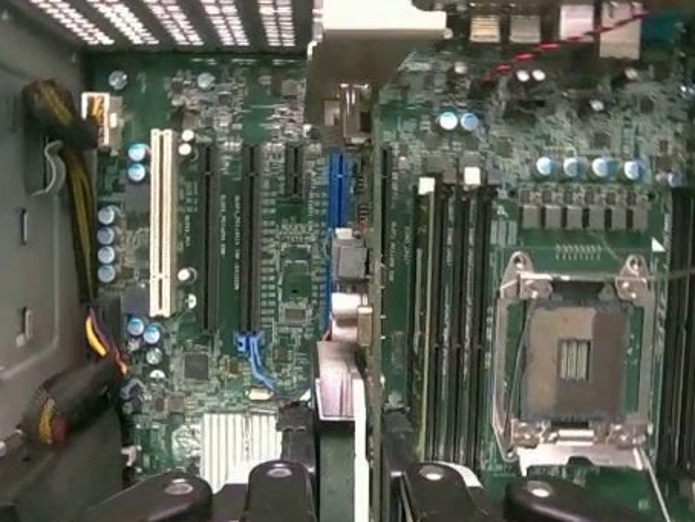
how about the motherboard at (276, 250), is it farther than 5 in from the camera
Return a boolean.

true

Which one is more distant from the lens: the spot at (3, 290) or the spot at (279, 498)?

The spot at (3, 290), by depth.

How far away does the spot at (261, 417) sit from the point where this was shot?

About 11.4 in.

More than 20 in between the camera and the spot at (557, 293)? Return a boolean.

false

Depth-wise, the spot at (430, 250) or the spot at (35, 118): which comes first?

The spot at (35, 118), by the look of it.

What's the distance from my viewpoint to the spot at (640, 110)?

Somewhere near 11.4 in.

